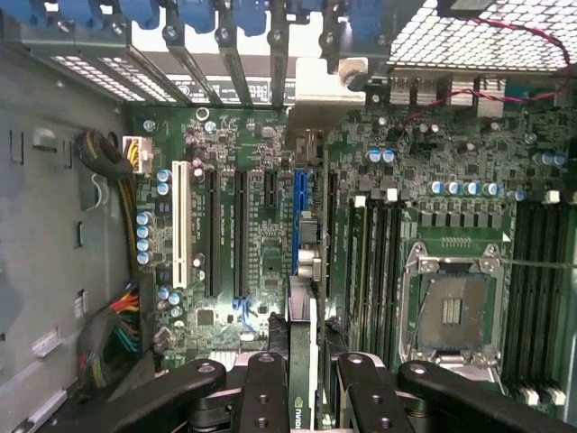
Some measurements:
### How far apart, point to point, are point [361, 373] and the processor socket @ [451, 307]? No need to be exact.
19 cm

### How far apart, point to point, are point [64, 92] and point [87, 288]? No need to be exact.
11 cm

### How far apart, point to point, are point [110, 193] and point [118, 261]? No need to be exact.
5 cm

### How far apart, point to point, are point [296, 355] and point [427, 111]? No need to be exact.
20 cm

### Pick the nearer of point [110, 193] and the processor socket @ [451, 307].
Point [110, 193]

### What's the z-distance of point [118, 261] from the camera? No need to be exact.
24 cm

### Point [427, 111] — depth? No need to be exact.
25 cm

